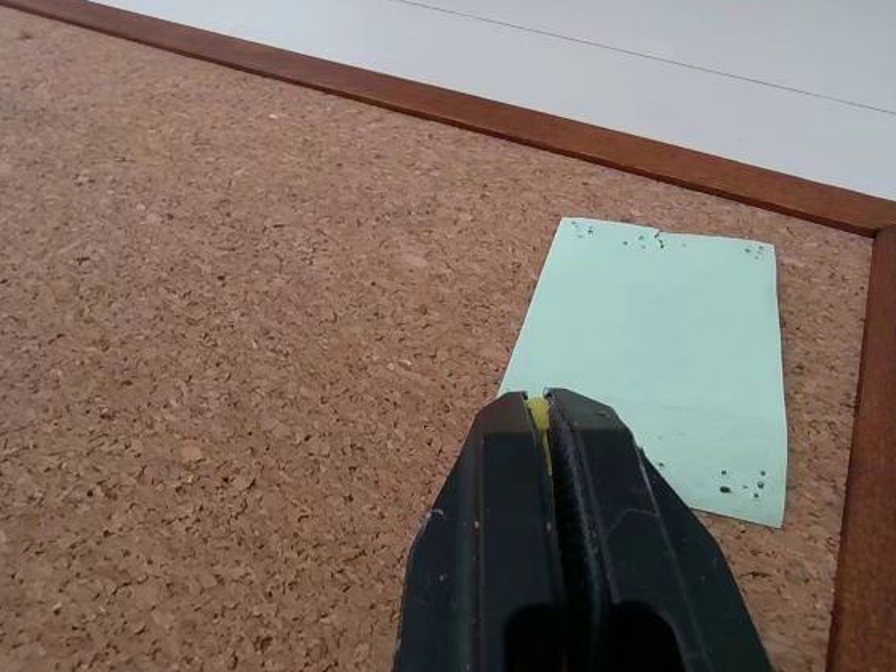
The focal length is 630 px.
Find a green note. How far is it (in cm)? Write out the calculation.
Location: (676, 370)
Edges: (513, 350), (782, 386)
Apparent size = sqrt((782 - 513)^2 + (386 - 350)^2) = 271 px
Physical size: about 5.3 cm
Depth = focal length * physical size / apparent size = 630 * 5.3 / 271 = 12.3 cm
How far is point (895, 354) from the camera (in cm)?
12.6
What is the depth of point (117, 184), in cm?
16.4
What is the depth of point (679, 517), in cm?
6.9
